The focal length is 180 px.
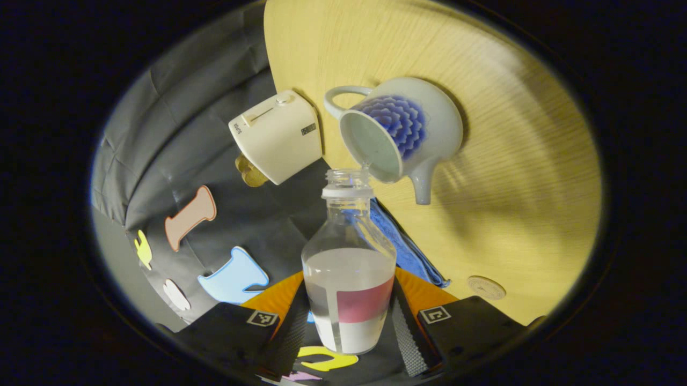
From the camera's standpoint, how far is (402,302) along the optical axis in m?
0.080

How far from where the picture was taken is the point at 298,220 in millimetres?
487

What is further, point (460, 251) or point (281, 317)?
point (460, 251)

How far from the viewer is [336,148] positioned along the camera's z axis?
39.3cm

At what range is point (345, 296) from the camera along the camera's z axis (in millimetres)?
83

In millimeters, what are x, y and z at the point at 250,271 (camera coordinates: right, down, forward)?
(-288, 263, 425)

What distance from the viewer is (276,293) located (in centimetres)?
9.1

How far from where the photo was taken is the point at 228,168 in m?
0.477

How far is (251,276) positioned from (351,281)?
49.9 cm

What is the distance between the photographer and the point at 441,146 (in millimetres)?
98

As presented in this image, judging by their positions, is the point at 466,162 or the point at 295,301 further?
the point at 466,162

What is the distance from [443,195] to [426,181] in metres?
0.113

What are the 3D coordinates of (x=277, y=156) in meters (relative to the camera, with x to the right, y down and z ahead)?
(-0.140, -0.096, 0.334)

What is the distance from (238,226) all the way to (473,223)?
57.9cm

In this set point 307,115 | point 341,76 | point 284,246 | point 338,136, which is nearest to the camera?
point 341,76

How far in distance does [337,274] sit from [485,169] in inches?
6.13

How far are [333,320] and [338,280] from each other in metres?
0.043

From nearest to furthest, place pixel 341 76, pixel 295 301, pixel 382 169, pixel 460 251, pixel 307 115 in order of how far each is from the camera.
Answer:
pixel 295 301
pixel 382 169
pixel 341 76
pixel 460 251
pixel 307 115

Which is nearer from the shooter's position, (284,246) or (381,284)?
(381,284)

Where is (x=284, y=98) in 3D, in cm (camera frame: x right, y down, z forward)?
(-11.6, -21.8, 27.1)

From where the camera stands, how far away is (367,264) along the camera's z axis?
88 millimetres

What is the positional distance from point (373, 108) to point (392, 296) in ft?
0.471

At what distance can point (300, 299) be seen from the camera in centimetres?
9.4
